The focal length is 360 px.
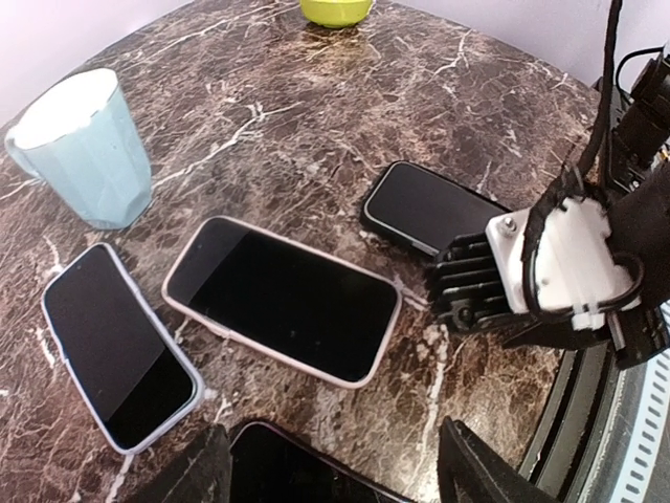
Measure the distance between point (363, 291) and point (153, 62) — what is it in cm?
42.4

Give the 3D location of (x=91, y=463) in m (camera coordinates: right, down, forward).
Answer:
(-0.153, 0.137, 0.172)

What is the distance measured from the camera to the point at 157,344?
0.206 m

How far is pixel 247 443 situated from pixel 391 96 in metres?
0.343

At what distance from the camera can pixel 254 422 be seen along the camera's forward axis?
0.612 feet

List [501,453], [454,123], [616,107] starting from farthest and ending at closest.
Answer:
[616,107] → [454,123] → [501,453]

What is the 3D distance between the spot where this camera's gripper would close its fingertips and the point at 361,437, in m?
0.115

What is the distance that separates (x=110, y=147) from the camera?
19.7 cm

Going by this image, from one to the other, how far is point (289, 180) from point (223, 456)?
0.233 m

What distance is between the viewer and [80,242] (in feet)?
0.844

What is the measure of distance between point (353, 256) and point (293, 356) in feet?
0.280

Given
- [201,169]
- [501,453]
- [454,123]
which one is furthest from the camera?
[454,123]

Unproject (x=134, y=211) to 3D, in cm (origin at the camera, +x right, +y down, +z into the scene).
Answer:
(-15.0, -3.3, 25.4)

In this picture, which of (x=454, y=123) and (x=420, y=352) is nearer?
(x=420, y=352)

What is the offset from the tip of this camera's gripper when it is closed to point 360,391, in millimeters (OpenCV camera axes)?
(18, 30, 114)

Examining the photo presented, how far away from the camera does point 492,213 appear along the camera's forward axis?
266 millimetres

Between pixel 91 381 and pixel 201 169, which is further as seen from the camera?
pixel 201 169

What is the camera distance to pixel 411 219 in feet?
0.849

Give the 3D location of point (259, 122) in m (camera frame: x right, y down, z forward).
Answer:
(-0.065, -0.127, 0.329)

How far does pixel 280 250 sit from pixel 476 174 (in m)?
0.190

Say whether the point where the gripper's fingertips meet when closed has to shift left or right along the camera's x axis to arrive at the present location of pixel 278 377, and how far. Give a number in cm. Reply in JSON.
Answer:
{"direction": "left", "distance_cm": 3.1}

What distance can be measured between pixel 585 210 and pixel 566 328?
0.058 m

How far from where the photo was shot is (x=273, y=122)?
1.078 ft

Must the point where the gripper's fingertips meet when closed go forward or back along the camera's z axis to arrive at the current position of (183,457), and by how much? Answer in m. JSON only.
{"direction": "back", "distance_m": 0.022}

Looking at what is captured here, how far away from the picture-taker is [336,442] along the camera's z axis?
19.1 centimetres

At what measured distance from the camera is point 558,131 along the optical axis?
34.3 centimetres

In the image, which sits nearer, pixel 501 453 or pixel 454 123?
pixel 501 453
